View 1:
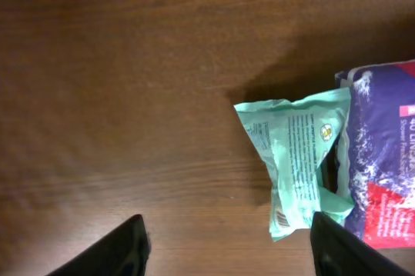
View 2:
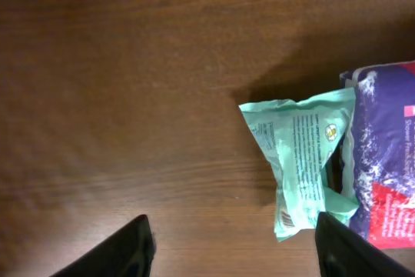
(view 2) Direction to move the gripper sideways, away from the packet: left.
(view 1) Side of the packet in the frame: right.
